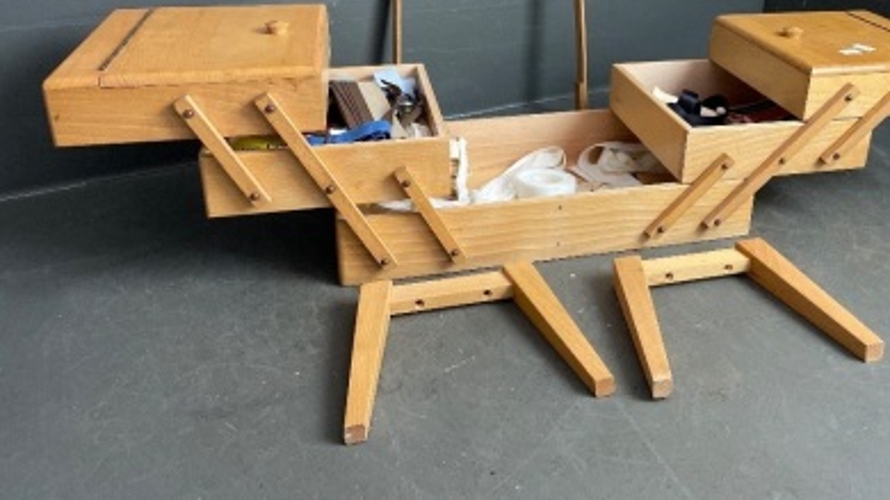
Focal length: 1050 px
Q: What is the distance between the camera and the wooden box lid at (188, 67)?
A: approximately 979 millimetres
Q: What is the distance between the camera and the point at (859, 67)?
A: approximately 1126 millimetres
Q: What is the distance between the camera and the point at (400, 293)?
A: approximately 1066 millimetres
